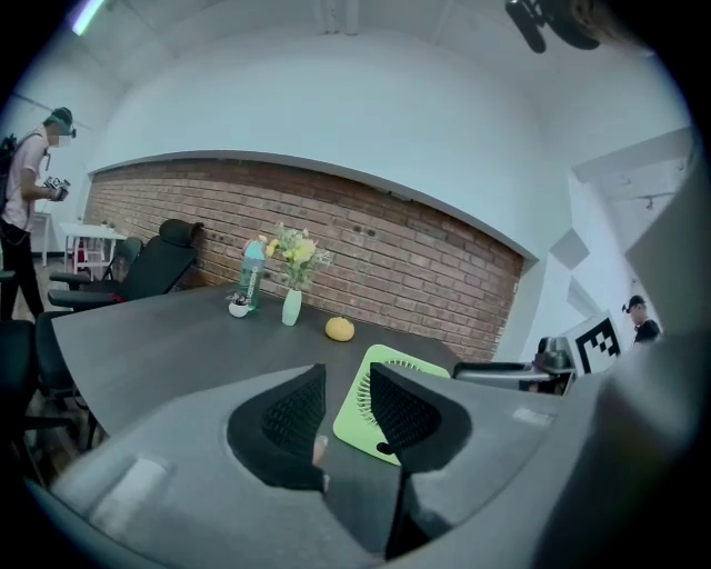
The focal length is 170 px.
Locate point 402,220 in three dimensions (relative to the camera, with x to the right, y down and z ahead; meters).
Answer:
(0.259, -0.325, 0.831)

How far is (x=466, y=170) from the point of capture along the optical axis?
674 millimetres

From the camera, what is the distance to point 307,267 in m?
0.578

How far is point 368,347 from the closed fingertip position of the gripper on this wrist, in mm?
512

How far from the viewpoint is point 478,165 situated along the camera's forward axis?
670 mm

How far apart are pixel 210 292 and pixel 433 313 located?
3.596 ft

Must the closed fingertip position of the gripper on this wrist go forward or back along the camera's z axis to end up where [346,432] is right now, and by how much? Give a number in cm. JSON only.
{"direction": "forward", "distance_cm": 9.7}

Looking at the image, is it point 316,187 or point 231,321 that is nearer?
point 231,321

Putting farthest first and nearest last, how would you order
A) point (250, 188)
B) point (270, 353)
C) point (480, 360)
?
1. point (480, 360)
2. point (250, 188)
3. point (270, 353)

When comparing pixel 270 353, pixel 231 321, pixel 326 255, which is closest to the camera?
pixel 270 353

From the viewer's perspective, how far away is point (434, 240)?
2.770ft

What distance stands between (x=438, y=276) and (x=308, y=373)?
0.918 meters

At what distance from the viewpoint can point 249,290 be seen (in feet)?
1.783

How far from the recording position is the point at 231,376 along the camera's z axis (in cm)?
25.8

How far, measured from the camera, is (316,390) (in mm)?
94

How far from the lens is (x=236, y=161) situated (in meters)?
0.763

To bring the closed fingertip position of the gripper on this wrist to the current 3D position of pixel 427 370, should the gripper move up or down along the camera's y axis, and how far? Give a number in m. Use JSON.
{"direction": "down", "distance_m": 0.077}

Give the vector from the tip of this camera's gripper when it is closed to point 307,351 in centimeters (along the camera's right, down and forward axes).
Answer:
(-13.8, 14.2, 33.3)

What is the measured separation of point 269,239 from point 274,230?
5.6cm

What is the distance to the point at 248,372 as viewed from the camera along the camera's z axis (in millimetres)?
285

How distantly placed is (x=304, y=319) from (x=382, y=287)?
42.1 cm

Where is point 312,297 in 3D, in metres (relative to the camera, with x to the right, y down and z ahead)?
(-0.211, 0.077, 0.854)

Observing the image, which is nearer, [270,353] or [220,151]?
[270,353]

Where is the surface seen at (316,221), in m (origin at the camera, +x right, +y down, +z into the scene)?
(-0.191, -0.312, 0.820)

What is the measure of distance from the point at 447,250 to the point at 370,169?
58.3 cm

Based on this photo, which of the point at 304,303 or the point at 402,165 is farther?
the point at 304,303

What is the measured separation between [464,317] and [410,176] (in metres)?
0.839
